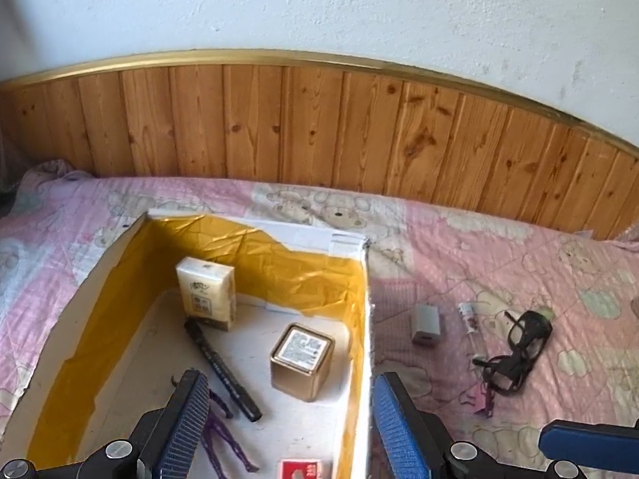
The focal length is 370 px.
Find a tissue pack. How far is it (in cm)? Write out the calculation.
Location: (207, 292)
Opposite edges: (180, 294), (236, 294)
Size in the image = 236 - 180 = 56 px
Physical size ≈ 5.9 cm
Depth = focal length × physical size / size in the image = 370 × 5.9 / 56 = 39.0 cm
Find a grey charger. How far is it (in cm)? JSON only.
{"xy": [426, 323], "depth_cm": 39.0}
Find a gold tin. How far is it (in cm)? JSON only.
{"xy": [302, 360], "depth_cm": 31.2}
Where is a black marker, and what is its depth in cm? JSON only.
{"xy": [221, 370], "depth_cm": 34.2}
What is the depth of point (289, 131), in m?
0.553
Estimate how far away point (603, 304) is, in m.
0.446
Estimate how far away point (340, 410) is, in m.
0.329
